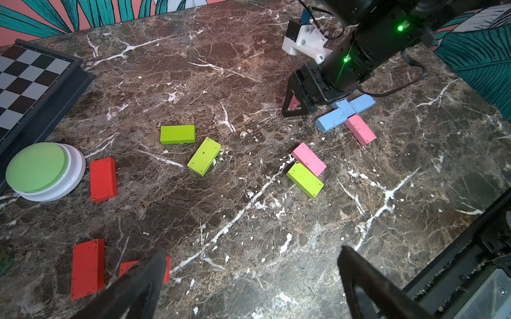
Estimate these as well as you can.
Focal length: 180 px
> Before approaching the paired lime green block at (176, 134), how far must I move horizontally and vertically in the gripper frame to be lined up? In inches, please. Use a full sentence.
It's 5.2 in to the left and 1.0 in down in the gripper's frame.
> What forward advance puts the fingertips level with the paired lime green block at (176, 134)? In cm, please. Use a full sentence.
The along-axis distance from the fingertips to the paired lime green block at (176, 134) works out to 23.8 cm.
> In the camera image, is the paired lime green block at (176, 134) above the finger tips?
Yes.
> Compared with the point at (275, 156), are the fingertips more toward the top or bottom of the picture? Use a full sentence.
The fingertips are nearer the bottom of the picture than the point at (275, 156).
